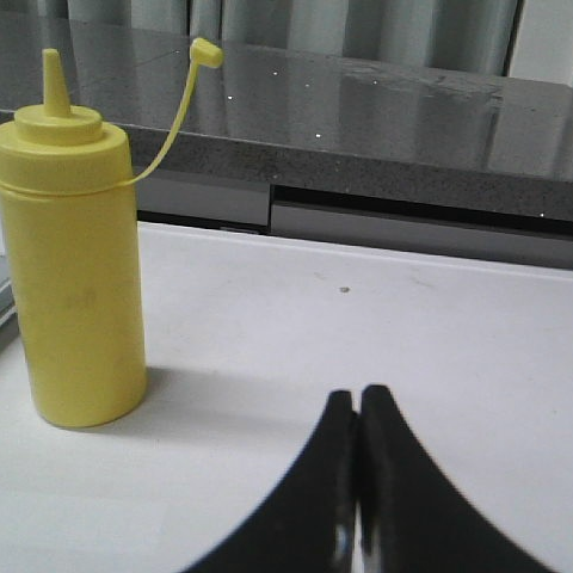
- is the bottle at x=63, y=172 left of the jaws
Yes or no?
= Yes
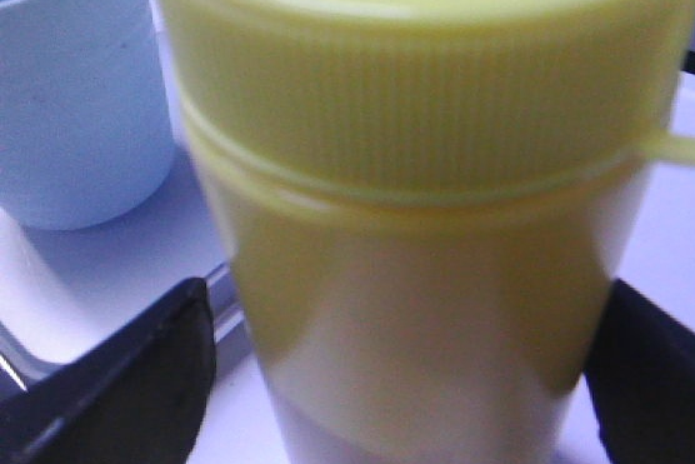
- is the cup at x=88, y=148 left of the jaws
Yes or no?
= Yes
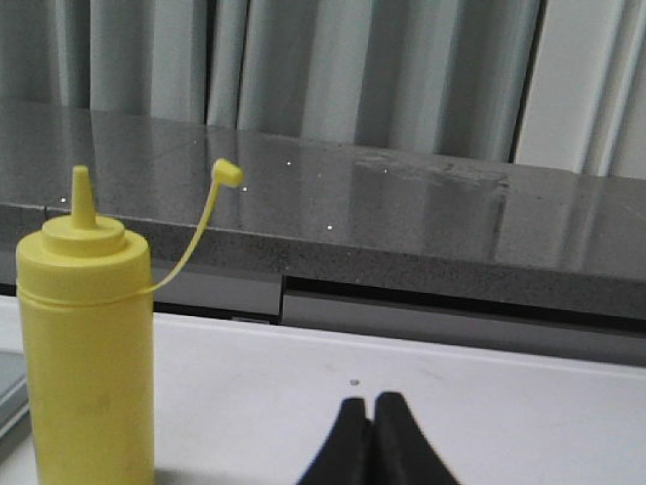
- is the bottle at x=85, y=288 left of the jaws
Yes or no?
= Yes
